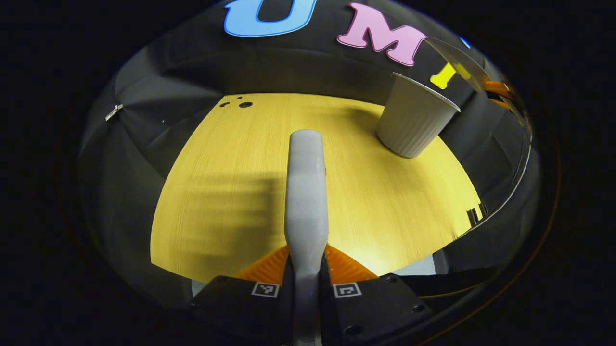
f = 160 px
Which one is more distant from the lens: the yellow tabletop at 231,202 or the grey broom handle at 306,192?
yellow tabletop
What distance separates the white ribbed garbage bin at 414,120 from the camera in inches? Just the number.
12.2
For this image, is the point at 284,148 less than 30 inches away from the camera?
Yes.
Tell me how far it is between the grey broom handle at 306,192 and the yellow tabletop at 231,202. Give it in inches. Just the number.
8.2
